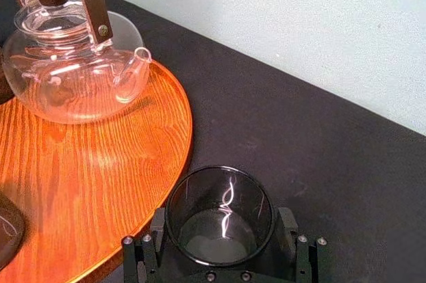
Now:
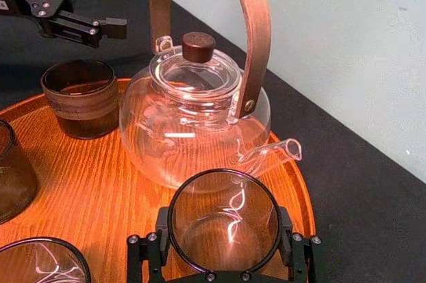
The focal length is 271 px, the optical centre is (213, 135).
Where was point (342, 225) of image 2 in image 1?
[222, 119]
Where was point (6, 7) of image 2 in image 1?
out of view
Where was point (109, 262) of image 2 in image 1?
[23, 188]
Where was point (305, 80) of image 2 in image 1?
[192, 18]
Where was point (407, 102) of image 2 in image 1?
[263, 13]
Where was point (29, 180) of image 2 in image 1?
out of view
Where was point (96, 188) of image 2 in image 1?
[4, 141]
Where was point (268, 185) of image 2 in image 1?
[159, 102]
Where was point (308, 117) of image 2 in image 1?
[198, 49]
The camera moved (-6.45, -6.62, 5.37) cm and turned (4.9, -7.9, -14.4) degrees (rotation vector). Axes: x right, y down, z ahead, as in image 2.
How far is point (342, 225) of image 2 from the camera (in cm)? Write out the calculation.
In image 1: (222, 119)
Lens distortion: small
Corrected for the turn = (222, 119) rotated by (-4.9, 7.9, 14.4) degrees = (260, 149)
Disparity in x = 260 - 342 = -82 px
Pixels from centre = 260 - 213 = 47 px
Depth = (focal length · move right - pixels from centre · move ahead) / disparity = (271 · (-6.45) - 47 · 5.37) / (-82) = (-1747.95 - 252.39) / (-82) = -2000.34 / (-82) = 24.4 cm
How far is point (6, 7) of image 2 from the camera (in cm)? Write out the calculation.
In image 1: out of view, so can't triangulate
Estimated depth ≈ 24.3 cm
